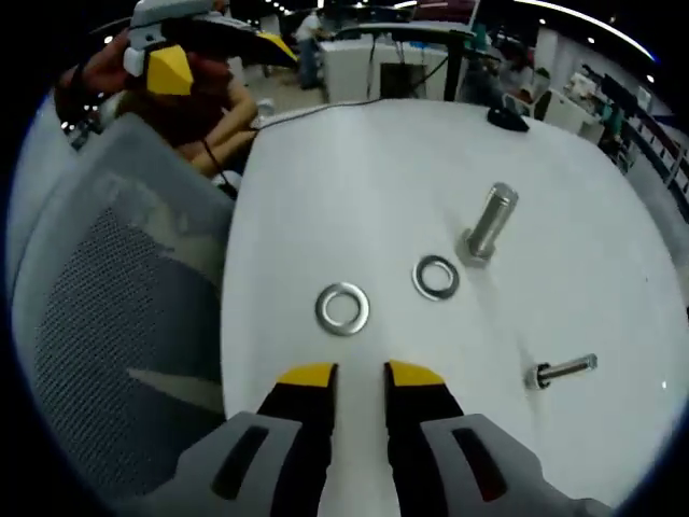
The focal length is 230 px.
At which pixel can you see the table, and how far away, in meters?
[355, 171], 0.228 meters

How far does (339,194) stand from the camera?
0.689ft

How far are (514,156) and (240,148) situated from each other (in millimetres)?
587

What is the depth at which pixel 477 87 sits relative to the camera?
4.005 ft

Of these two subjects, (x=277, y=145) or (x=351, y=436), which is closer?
(x=351, y=436)

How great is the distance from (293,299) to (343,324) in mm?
40

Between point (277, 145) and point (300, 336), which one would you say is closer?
point (300, 336)

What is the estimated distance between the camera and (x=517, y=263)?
0.527 feet

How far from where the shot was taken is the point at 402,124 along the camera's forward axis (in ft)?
0.954

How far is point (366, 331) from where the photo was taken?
0.466ft

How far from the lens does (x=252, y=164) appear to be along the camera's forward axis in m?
0.254

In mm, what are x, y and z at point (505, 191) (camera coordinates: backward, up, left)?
(-113, 44, -94)

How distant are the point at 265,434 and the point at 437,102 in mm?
527

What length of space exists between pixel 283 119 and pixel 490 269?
382mm

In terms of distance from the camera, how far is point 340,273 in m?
0.166

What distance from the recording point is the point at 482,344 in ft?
0.428

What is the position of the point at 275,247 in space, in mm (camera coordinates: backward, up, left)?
(-181, 13, 64)
